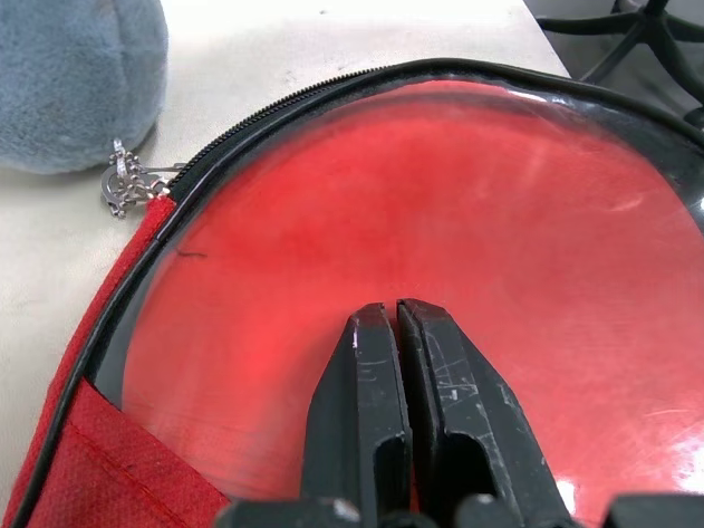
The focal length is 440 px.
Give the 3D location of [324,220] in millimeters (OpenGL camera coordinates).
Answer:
(-7, 12, -119)

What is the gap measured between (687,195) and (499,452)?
112mm

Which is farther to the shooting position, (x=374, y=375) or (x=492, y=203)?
(x=492, y=203)

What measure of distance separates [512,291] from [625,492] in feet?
0.158

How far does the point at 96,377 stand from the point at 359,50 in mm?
160

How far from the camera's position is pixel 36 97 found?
4.03 inches

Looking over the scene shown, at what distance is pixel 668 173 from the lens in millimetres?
129

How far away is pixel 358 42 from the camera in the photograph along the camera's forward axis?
0.621 feet

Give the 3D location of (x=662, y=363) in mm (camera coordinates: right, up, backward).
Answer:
(73, -23, -102)

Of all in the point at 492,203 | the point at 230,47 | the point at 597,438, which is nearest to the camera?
the point at 597,438

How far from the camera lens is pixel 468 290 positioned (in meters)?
0.110

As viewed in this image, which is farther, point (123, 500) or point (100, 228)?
point (100, 228)

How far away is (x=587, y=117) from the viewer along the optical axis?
13.9cm

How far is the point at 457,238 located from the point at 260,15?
0.495 ft

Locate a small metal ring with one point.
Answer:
[122, 188]

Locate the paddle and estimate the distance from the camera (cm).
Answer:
(441, 242), 11.7 cm

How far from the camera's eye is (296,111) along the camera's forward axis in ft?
0.421

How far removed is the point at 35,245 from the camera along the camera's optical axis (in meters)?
0.130

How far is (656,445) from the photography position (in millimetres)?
93
